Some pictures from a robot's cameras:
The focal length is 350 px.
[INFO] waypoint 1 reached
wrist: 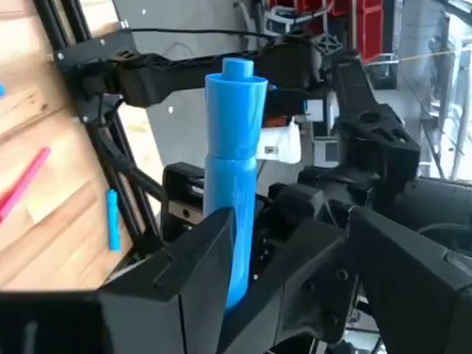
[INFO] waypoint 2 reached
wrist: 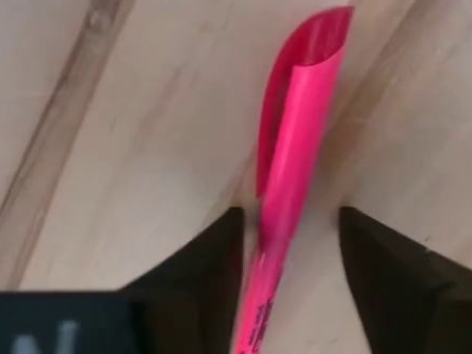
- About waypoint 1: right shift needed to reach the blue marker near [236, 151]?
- Nope.
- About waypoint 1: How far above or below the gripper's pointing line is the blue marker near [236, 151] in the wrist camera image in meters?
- 0.023 metres up.
